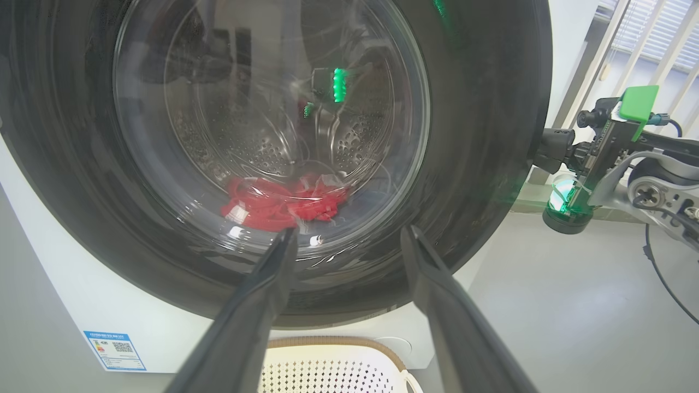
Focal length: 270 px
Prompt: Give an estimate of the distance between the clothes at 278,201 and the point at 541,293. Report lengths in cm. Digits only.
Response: 87.5

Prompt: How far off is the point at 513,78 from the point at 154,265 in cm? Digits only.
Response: 38.7

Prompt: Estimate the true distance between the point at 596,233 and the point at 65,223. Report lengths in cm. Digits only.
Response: 170.6

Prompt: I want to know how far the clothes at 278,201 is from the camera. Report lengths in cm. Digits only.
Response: 35.4

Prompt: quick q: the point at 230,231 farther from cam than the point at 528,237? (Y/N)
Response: N

